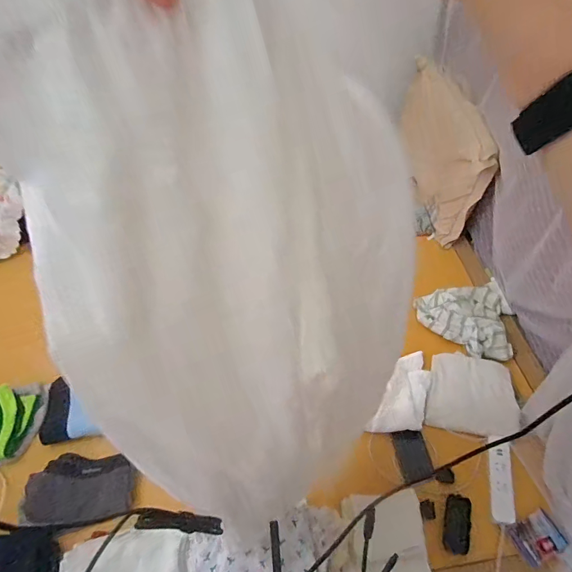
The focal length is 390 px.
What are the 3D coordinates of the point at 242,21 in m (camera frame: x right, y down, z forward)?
(-0.020, -0.124, 0.195)

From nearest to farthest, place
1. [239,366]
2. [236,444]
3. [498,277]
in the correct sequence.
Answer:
[239,366] < [236,444] < [498,277]

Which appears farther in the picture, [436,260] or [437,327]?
[436,260]

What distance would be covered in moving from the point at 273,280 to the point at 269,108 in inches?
4.31

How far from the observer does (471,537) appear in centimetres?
72.7

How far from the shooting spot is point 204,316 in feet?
0.838

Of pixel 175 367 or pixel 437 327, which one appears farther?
pixel 437 327

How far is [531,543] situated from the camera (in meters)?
0.694

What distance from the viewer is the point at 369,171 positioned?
37.0 cm

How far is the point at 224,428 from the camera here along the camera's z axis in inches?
13.16

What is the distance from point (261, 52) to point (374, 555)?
2.735 feet

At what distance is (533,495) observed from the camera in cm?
75.7

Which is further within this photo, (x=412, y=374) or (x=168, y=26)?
(x=412, y=374)

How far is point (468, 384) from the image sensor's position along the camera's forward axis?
37.13 inches

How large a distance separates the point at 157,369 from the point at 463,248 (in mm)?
1256

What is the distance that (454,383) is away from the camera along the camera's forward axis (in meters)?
0.959

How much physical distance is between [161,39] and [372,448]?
2.899 feet

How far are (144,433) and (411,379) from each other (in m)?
0.840

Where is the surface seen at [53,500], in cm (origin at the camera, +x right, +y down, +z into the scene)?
(-49.7, 46.7, 86.5)

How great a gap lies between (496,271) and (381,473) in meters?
0.690

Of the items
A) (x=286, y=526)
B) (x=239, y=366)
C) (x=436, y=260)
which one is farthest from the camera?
(x=436, y=260)

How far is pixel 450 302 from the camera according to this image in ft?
3.646

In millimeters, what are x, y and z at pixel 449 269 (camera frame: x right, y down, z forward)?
(566, -56, 1296)
